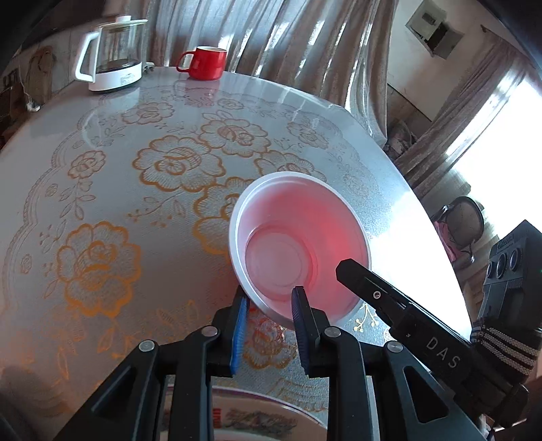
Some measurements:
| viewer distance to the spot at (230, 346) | 7.0 centimeters |
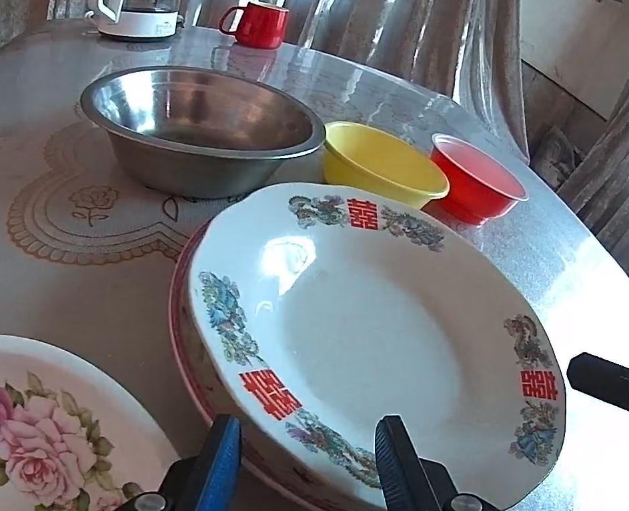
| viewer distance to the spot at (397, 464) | 8.8 centimeters |
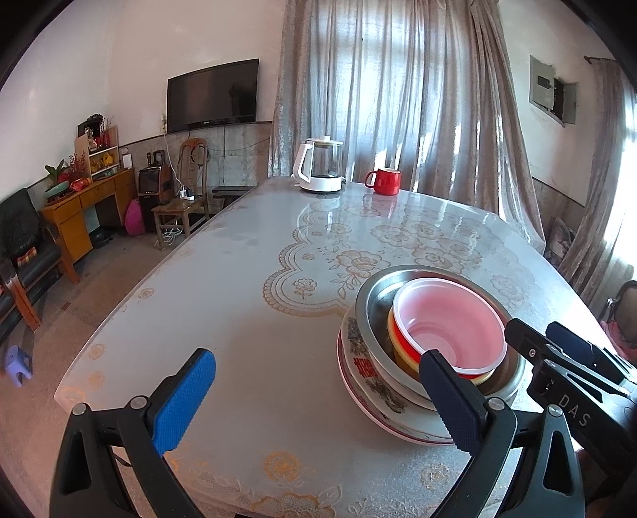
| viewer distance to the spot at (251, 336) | 25.0 centimeters |
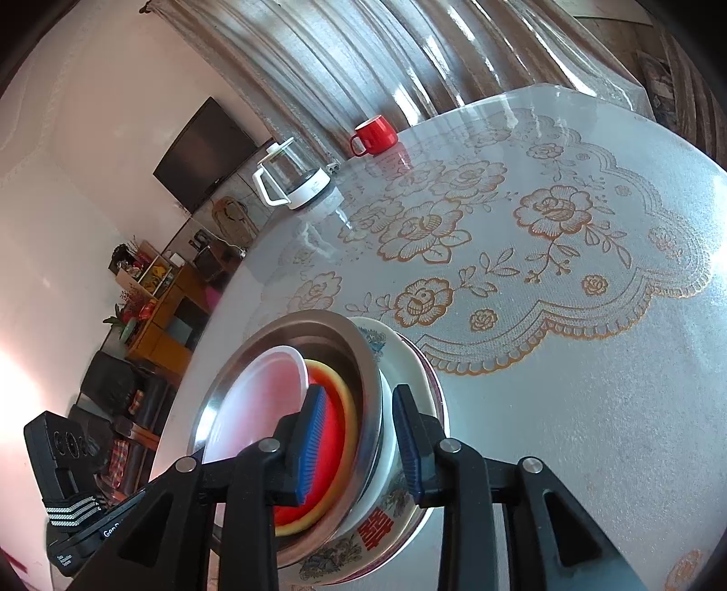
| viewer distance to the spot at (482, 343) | 17.9 centimeters |
